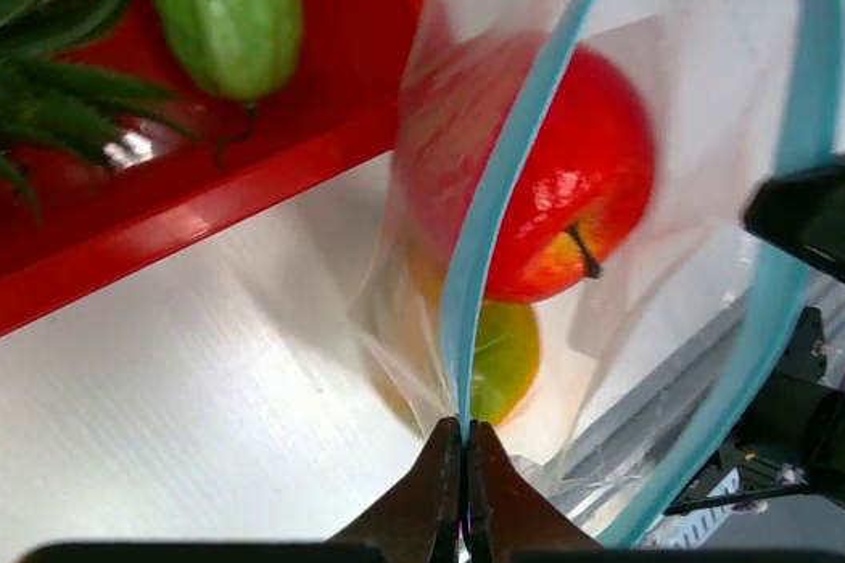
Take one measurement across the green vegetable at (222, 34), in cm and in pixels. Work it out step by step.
Physical span ≈ 4.4 cm
Edges: (164, 34), (301, 34)
Span in pixels = 301 − 164 = 137 px
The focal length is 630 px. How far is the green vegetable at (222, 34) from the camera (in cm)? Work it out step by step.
Depth = focal length × physical span / span in pixels = 630 × 4.4 / 137 = 20.2 cm
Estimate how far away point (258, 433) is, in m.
0.286
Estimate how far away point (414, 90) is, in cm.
20.8
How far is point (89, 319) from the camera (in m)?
0.239
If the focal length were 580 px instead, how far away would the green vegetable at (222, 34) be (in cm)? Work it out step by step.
Depth = focal length × physical span / span in pixels = 580 × 4.4 / 137 = 18.6 cm
